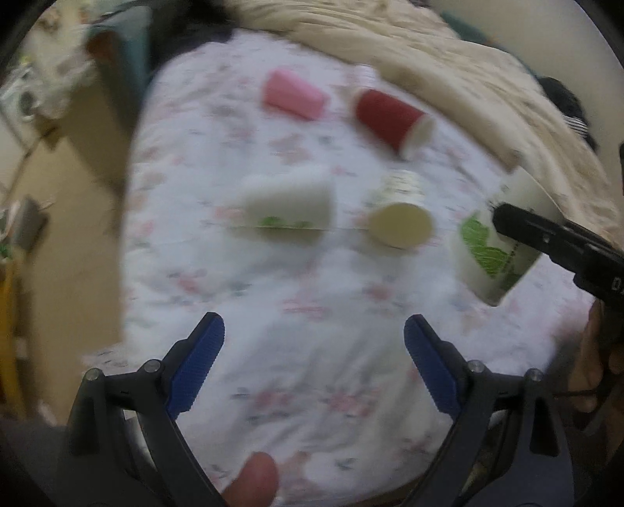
- Find the distance between the floral sheet at x=312, y=371 and the camera.
- ~19.9 centimeters
- What distance is the spot at x=365, y=394 from the camera at?
- ~19.3 centimeters
- Distance from camera: which is greater, the spot at x=181, y=386 or the spot at x=218, y=434?
- the spot at x=218, y=434
